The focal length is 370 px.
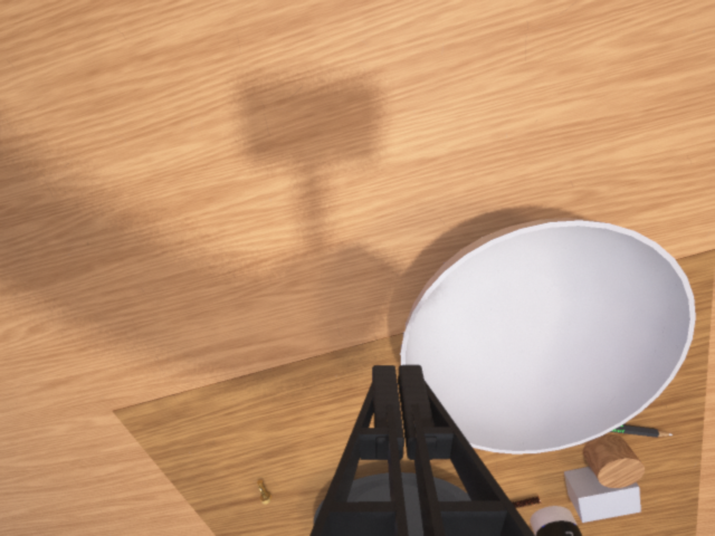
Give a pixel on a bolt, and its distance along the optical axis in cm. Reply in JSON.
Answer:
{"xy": [264, 493], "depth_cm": 38.1}

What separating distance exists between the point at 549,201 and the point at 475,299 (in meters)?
0.088

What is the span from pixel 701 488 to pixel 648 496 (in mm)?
52

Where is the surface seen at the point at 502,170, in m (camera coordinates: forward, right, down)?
(0.248, 0.098, -0.066)

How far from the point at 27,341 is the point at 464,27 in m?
0.415

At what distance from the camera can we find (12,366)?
328 millimetres

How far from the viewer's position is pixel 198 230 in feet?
0.886

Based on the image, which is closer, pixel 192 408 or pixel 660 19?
pixel 660 19

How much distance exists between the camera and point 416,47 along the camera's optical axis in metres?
0.219

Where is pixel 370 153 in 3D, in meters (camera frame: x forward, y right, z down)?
(0.245, 0.009, -0.077)

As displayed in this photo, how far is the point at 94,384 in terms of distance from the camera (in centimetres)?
33.5

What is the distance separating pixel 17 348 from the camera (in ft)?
1.048

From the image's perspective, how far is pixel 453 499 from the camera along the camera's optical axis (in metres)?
0.374

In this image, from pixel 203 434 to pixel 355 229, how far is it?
0.851 ft

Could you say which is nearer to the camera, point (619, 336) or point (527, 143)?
point (527, 143)

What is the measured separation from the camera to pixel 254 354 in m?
0.317

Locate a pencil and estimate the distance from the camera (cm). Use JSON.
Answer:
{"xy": [640, 431], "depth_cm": 33.5}

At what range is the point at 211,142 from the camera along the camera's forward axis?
0.244 metres

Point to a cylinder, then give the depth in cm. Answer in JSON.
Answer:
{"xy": [613, 461], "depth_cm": 32.6}

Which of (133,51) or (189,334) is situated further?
(189,334)

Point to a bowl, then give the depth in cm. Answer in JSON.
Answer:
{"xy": [551, 333], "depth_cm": 29.6}

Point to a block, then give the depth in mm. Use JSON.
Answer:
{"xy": [599, 496], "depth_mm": 343}
